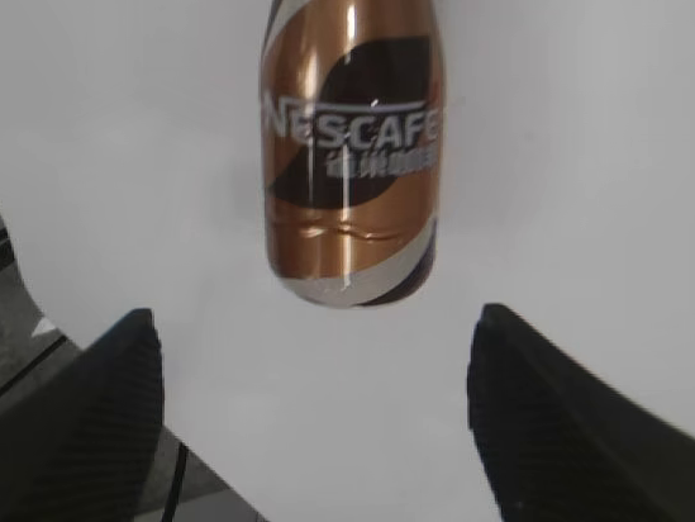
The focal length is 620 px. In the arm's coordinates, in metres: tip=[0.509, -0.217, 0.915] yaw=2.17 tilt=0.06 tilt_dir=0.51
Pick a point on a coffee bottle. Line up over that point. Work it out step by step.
Coffee bottle: pixel (351, 117)
Where the gripper would land: (310, 178)
Error right in the picture ≈ 0.011 m
Error up in the picture ≈ 0.018 m
Picture right, in the arm's axes = (cos(yaw), sin(yaw)) = (cos(2.17), sin(2.17)) = (-0.564, 0.826)
Picture up, in the arm's axes = (-sin(yaw), cos(yaw)) = (-0.826, -0.564)
Move = error right × picture right + error up × picture up = 0.011 × (-0.564, 0.826) + 0.018 × (-0.826, -0.564) = (-0.021, -0.001) m
New position = tip + move = (0.509, -0.217) + (-0.021, -0.001) = (0.488, -0.218) m
Length of the move = √((-0.021)² + (-0.001)²) = 0.021 m
Lined up before the move (within 0.02 m)? 0.021 ≥ 0.02, so no
